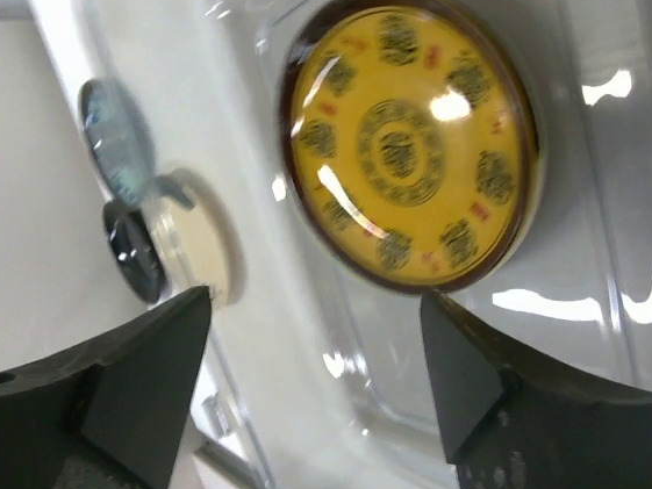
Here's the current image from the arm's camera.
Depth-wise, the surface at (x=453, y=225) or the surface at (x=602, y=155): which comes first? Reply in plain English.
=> When the surface at (x=453, y=225) and the surface at (x=602, y=155) are compared by distance to the camera, the closer is the surface at (x=602, y=155).
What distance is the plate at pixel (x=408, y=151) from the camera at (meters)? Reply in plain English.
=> In this image, the depth of the plate at pixel (x=408, y=151) is roughly 0.227 m.
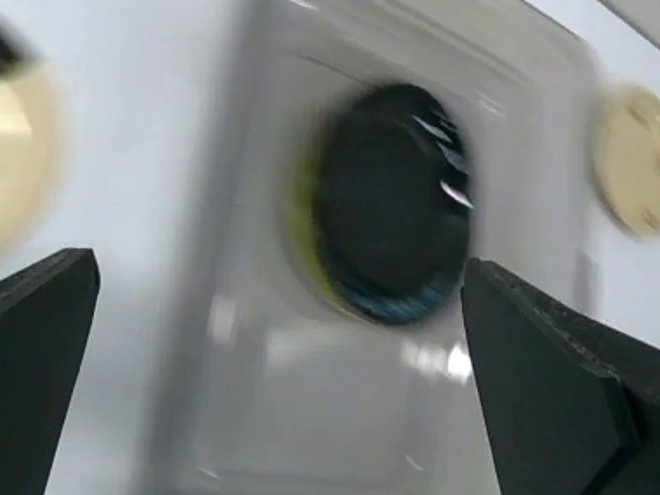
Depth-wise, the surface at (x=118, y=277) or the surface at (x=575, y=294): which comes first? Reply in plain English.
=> When the surface at (x=118, y=277) and the surface at (x=575, y=294) are compared by distance to the camera, the closer is the surface at (x=118, y=277).
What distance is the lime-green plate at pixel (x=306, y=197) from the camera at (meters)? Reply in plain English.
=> In this image, the depth of the lime-green plate at pixel (x=306, y=197) is roughly 0.440 m.
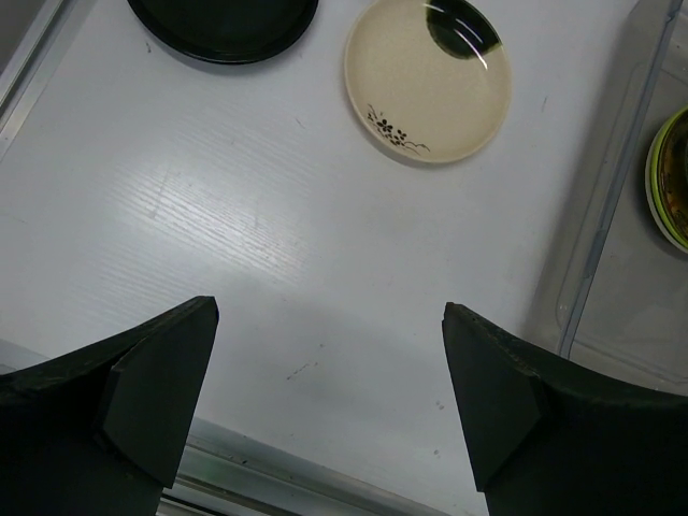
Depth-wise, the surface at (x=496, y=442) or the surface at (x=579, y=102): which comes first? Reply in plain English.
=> When the surface at (x=496, y=442) and the surface at (x=579, y=102) are compared by distance to the camera, the closer is the surface at (x=496, y=442).
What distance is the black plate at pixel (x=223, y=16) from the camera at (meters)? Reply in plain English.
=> In this image, the depth of the black plate at pixel (x=223, y=16) is roughly 0.327 m.
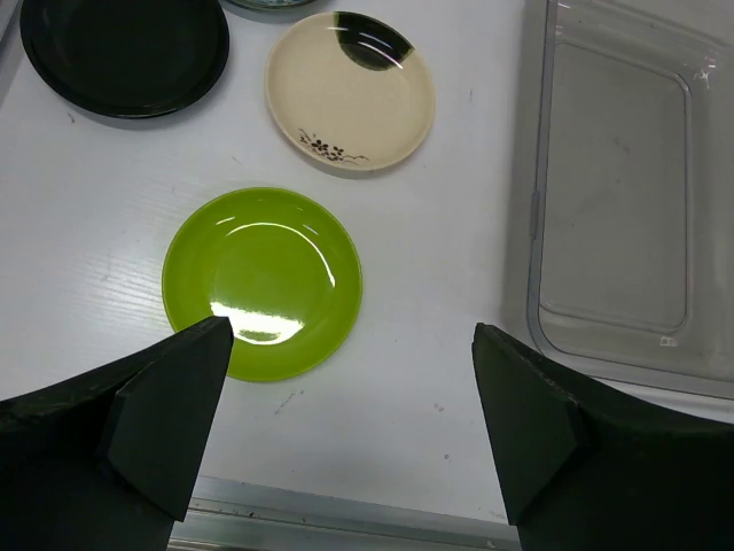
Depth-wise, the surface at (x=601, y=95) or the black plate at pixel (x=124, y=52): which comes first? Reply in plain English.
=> When the surface at (x=601, y=95) and the black plate at pixel (x=124, y=52) are compared by distance to the camera, the closer is the black plate at pixel (x=124, y=52).
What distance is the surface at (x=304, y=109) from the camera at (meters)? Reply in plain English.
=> In this image, the depth of the surface at (x=304, y=109) is roughly 0.389 m.
